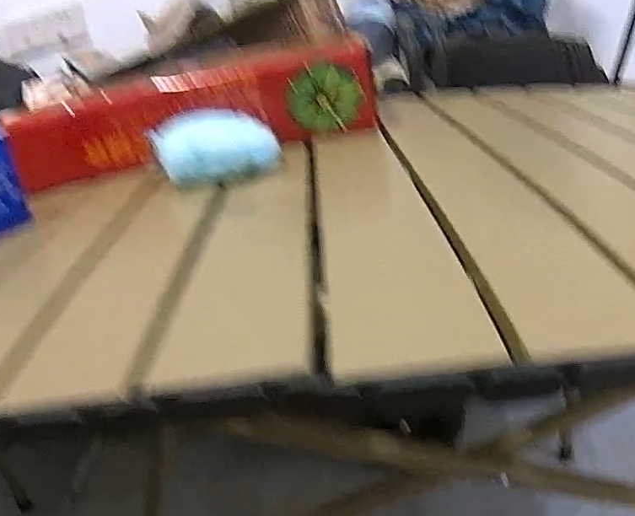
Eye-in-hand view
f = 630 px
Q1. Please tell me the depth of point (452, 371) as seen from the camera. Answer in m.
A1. 0.174 metres

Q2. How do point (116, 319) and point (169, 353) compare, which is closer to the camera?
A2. point (169, 353)

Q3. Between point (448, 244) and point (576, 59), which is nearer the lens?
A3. point (448, 244)

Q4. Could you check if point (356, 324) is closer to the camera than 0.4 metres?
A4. yes

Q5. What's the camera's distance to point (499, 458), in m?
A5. 0.287 metres

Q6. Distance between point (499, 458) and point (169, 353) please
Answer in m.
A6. 0.175 metres

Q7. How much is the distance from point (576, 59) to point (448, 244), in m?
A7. 0.735 metres

